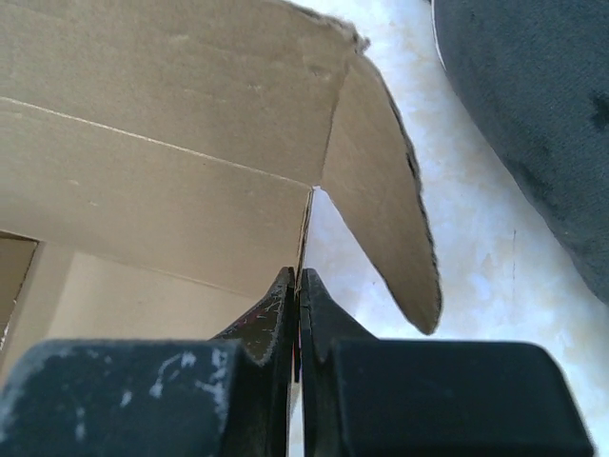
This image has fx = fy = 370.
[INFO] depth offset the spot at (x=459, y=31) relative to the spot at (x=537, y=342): -67 millimetres.
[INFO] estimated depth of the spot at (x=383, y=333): 337 millimetres.
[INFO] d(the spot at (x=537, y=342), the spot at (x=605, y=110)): 213 millimetres.
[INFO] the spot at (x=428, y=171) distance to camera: 363 millimetres.
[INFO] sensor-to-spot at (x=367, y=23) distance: 404 millimetres.
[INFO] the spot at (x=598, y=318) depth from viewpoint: 319 millimetres.
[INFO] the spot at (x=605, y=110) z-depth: 186 millimetres.
